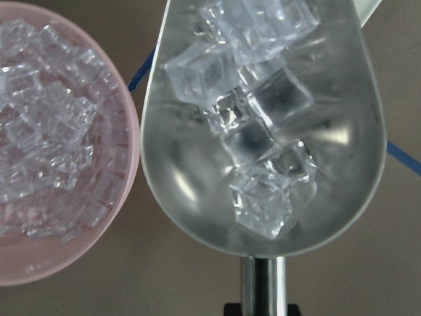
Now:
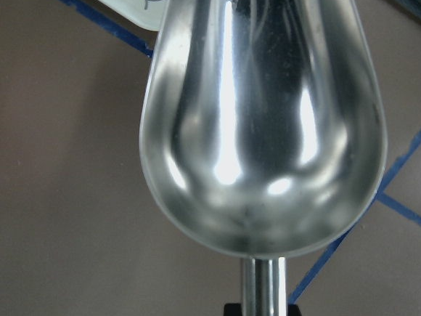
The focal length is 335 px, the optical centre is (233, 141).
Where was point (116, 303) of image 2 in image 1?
out of view
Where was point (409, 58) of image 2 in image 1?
out of view
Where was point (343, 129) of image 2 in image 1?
moved
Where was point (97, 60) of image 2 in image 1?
hidden
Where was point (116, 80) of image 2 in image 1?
hidden
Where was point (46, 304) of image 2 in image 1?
out of view
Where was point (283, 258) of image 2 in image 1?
on the gripper
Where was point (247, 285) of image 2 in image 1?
on the gripper
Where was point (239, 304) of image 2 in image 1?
on the gripper
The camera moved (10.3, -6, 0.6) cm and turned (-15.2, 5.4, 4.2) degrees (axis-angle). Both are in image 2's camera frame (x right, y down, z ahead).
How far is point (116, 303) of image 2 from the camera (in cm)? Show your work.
Same point in image 1: out of view, so can't triangulate
Estimated depth ≈ 36.3 cm
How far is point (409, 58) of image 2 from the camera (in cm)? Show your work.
Same point in image 1: out of view, so can't triangulate
Estimated depth ≈ 31.2 cm
